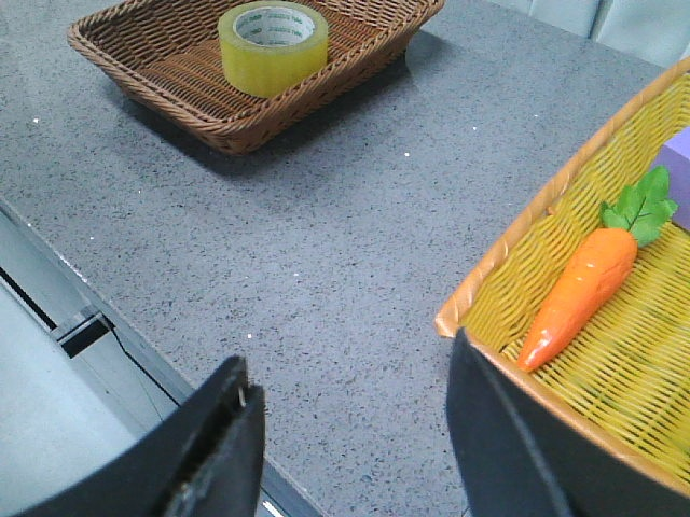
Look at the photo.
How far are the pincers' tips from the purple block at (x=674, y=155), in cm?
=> 40.3 centimeters from the fingertips.
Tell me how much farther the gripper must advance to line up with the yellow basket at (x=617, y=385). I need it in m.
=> About 0.201 meters along the axis.
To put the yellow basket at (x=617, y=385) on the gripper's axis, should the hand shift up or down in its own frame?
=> Go down.
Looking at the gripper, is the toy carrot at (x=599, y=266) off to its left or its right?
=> Right for the toy carrot at (x=599, y=266).
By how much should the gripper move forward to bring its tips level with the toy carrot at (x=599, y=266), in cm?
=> 24.8 centimeters ahead.
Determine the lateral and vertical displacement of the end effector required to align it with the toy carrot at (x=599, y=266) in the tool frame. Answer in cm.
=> Go 17.5 centimeters to the right and 7.3 centimeters down.
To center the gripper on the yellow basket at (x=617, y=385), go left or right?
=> My answer: right.
